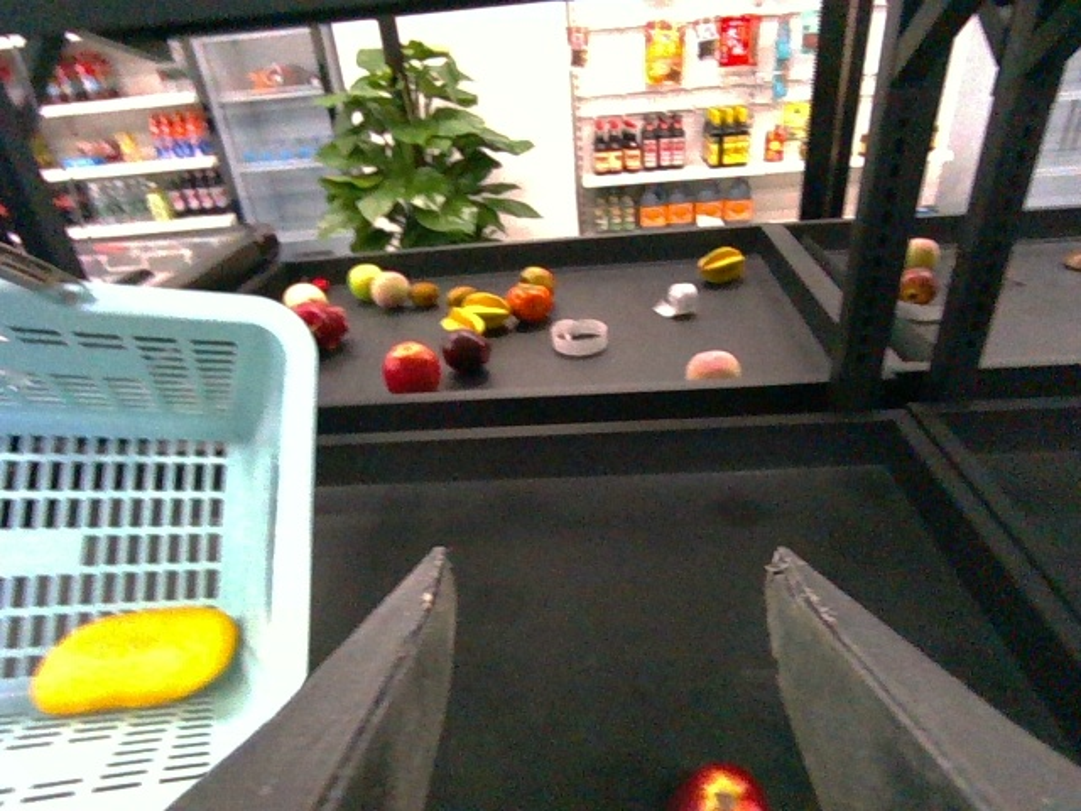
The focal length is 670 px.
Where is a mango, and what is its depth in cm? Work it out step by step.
Pixel: (137, 659)
Opposite edges: (129, 612), (139, 708)
Span in pixels = sqrt((139 - 129)^2 + (708 - 612)^2) = 97 px
Actual span ≈ 6.4 cm
Distance from the camera = focal length * actual span / span in pixels = 670 * 6.4 / 97 = 44.2 cm
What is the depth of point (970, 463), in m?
0.757
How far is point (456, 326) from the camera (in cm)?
126.5
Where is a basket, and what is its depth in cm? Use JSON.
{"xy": [151, 440], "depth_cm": 52.2}
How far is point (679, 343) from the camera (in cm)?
119.4
